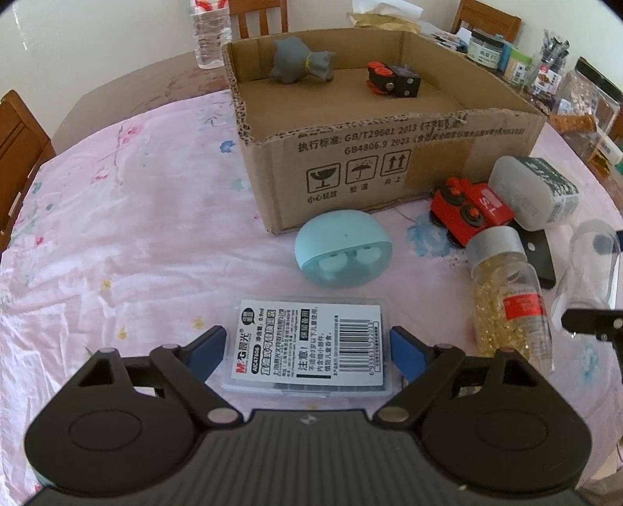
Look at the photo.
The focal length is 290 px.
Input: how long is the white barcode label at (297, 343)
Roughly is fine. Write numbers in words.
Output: Three inches.
